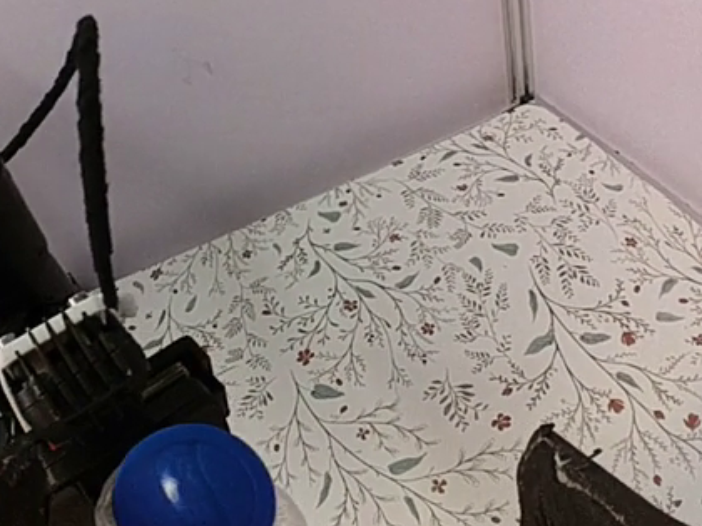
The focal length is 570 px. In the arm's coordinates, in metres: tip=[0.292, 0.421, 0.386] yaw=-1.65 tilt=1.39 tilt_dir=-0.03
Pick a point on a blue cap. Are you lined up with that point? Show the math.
Blue cap: pixel (193, 491)
Going straight down, the gripper lands at: (282, 472)
Error right in the image ≈ -0.015 m
Error up in the image ≈ -0.005 m
Image right, in the arm's axes = (cos(yaw), sin(yaw)) = (cos(-1.65), sin(-1.65)) = (-0.079, -0.997)
Image up, in the arm's axes = (-sin(yaw), cos(yaw)) = (0.997, -0.079)
Move = error right * image right + error up * image up = -0.015 * (-0.079, -0.997) + (-0.005) * (0.997, -0.079) = (-0.004, 0.015) m
New position = tip + move = (0.292, 0.421) + (-0.004, 0.015) = (0.288, 0.436) m
Distance to move = sqrt((-0.004)^2 + 0.015^2) = 0.016 m
Lined up (within 0.02 m)? 0.016 < 0.02, so yes
